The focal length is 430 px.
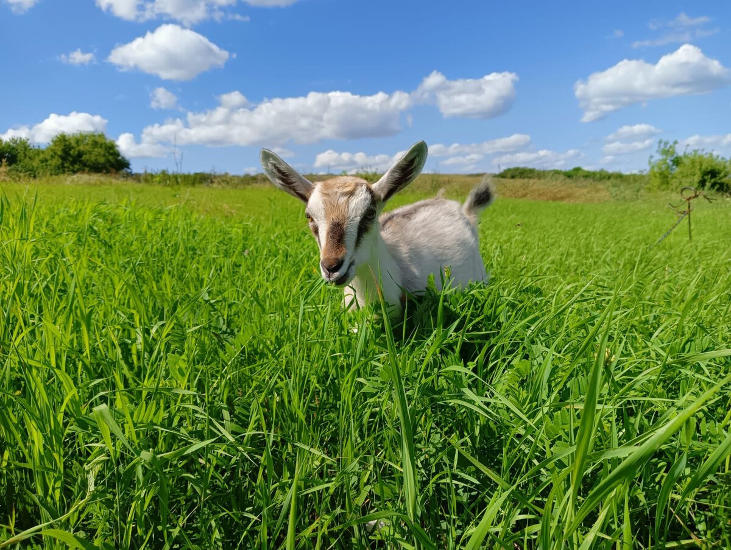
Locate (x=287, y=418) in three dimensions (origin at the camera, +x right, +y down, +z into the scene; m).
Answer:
(-0.28, 0.52, 1.55)

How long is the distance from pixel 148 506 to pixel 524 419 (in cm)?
120

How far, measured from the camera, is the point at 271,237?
488cm

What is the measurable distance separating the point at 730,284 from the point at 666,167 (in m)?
48.2

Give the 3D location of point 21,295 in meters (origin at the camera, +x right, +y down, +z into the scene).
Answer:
(-1.84, 0.11, 2.31)

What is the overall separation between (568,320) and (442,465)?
1200mm

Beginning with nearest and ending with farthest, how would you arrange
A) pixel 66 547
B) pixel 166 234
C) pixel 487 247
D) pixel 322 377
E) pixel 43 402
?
pixel 66 547
pixel 43 402
pixel 322 377
pixel 166 234
pixel 487 247

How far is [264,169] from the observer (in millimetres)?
2893

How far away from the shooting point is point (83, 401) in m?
1.56

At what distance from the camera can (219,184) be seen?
2142 centimetres

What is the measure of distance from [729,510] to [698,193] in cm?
375

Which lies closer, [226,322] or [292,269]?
[226,322]

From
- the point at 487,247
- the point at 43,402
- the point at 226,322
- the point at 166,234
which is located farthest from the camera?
the point at 487,247

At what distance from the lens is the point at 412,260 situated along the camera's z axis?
3.33m

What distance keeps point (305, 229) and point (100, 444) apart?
449 cm

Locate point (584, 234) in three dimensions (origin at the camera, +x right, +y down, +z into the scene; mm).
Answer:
(3304, -607, 6516)

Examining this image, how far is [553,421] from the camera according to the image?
59.2 inches

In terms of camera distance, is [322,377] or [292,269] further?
[292,269]

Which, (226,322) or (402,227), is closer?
(226,322)

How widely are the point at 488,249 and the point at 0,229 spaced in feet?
15.1

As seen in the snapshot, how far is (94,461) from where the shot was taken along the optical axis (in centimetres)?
130

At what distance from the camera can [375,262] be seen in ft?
9.00

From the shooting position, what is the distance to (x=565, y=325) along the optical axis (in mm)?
2068
